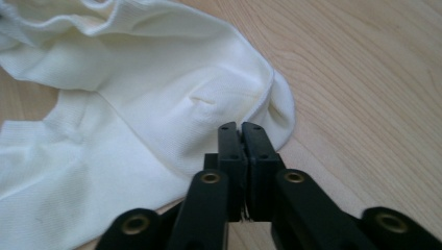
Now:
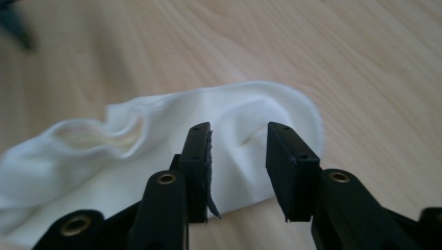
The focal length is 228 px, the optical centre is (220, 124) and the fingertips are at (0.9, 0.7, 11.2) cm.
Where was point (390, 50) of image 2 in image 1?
[380, 6]
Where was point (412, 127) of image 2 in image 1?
[410, 88]
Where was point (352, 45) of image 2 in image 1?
[337, 4]
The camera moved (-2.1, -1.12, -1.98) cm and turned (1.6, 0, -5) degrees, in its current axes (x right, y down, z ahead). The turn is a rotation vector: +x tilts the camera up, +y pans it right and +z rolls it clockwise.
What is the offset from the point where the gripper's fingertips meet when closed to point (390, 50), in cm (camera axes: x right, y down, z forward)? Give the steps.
Same point in image 1: (380, 6)
Lens distortion: small
With the camera's turn undone = (380, 6) rotated by (-1.6, 0, 5) degrees = (387, 28)
Parallax in y = 28 − 50 = -22 px
Pixels from centre = 28 − 124 = -96 px
Depth = (focal length × move down − pixels from centre × move ahead) / parallax = (228 × (-1.12) − (-96) × (-1.98)) / (-22) = (-255.36 − 190.08) / (-22) = -445.44 / (-22) = 20.2 cm
Right of the camera ≈ 15.3 cm
Down from the camera ≈ -6.7 cm
Offset = (right, down, depth) − fingertips = (15.3, -6.7, 20.2) − (0.9, 0.7, 11.2) = (14.4, -7.4, 9.0) cm
Would the fingertips close on that exact spot? no
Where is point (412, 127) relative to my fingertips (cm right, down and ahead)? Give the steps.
Same point in image 1: (410, 88)
Lens distortion: small
With the camera's turn undone = (410, 88) rotated by (-1.6, 0, 5) degrees = (412, 111)
Parallax in y = 111 − 127 = -16 px
Pixels from centre = 111 − 124 = -13 px
Depth = (focal length × move down − pixels from centre × move ahead) / parallax = (228 × (-1.12) − (-13) × (-1.98)) / (-16) = (-255.36 − 25.74) / (-16) = -281.1 / (-16) = 17.6 cm
Right of the camera ≈ 15.0 cm
Down from the camera ≈ 0.2 cm
Offset = (right, down, depth) − fingertips = (15.0, 0.2, 17.6) − (0.9, 0.7, 11.2) = (14.1, -0.5, 6.4) cm
Would the fingertips close on that exact spot? no
